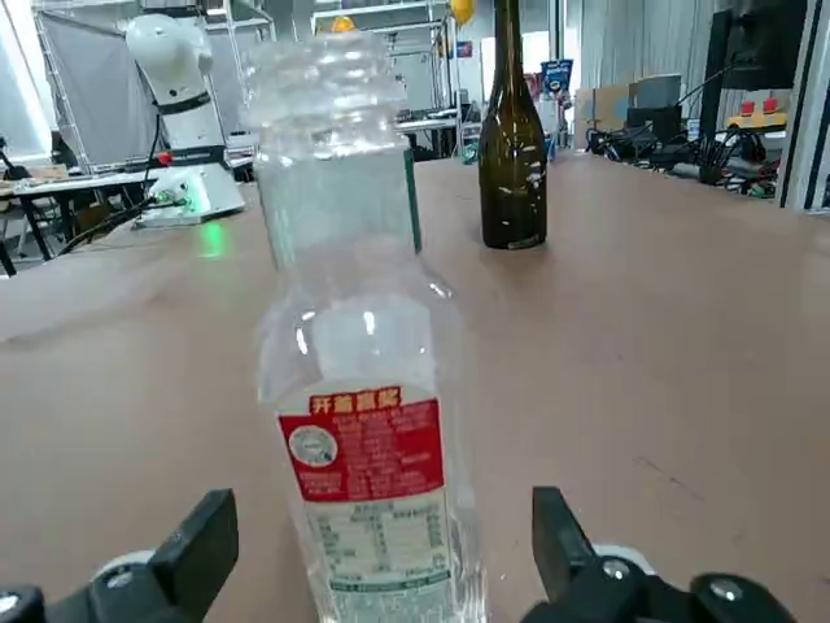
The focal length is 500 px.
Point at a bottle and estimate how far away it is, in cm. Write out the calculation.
Pixel: (511, 152)
Edges: (482, 125), (539, 123)
Span in pixels = sqrt((539 - 482)^2 + (125 - 123)^2) = 57 px
Actual span: about 7.0 cm
Distance = focal length * actual span / span in pixels = 500 * 7.0 / 57 = 61.4 cm
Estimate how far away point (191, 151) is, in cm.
105.6
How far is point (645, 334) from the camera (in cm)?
39.5
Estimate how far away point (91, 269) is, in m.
0.792
